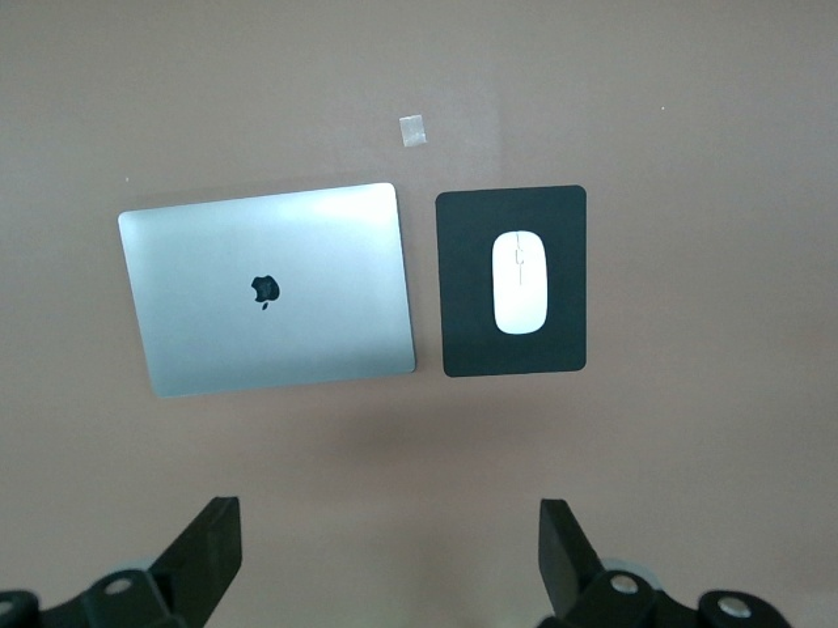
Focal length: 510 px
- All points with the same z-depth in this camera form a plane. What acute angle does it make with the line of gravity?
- roughly 80 degrees
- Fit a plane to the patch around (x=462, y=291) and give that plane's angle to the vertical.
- roughly 90 degrees
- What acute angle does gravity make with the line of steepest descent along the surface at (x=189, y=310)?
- roughly 88 degrees
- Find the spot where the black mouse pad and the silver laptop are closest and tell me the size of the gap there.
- roughly 3 centimeters
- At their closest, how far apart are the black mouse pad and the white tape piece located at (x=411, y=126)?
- roughly 6 centimeters
